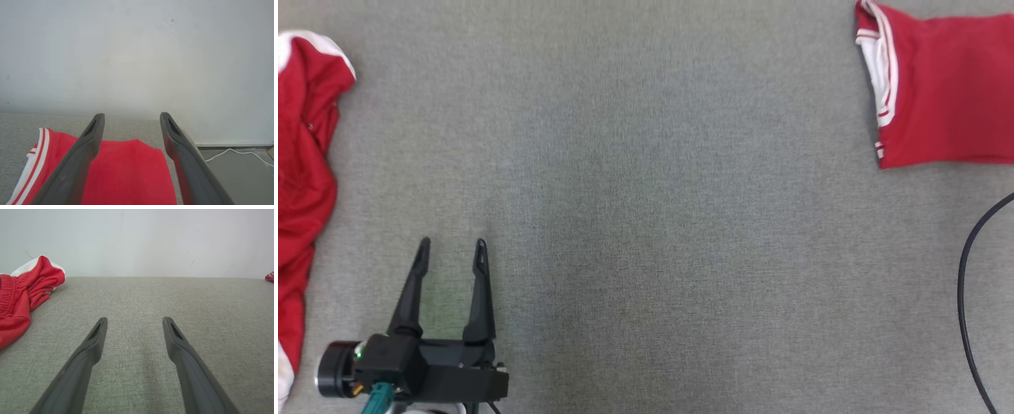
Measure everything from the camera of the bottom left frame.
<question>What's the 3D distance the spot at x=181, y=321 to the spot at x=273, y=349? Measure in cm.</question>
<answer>10.8</answer>
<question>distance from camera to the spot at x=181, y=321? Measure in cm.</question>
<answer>18.7</answer>
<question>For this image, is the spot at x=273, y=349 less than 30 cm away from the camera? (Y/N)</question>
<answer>Y</answer>
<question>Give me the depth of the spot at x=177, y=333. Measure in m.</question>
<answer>0.089</answer>
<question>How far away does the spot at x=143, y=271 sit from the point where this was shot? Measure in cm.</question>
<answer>49.4</answer>
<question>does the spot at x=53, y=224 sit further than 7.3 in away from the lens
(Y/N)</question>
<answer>Y</answer>
